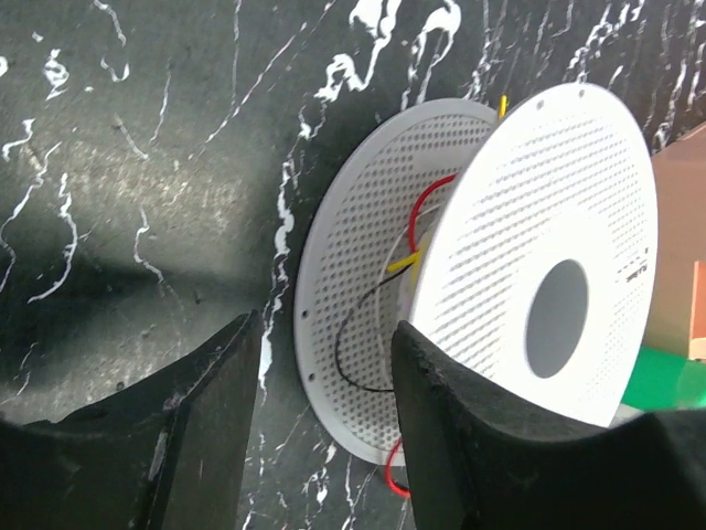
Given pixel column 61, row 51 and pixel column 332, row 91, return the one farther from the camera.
pixel column 332, row 91
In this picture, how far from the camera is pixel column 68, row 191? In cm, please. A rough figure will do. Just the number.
14
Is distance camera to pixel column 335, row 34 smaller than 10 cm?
No
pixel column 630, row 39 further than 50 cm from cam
No
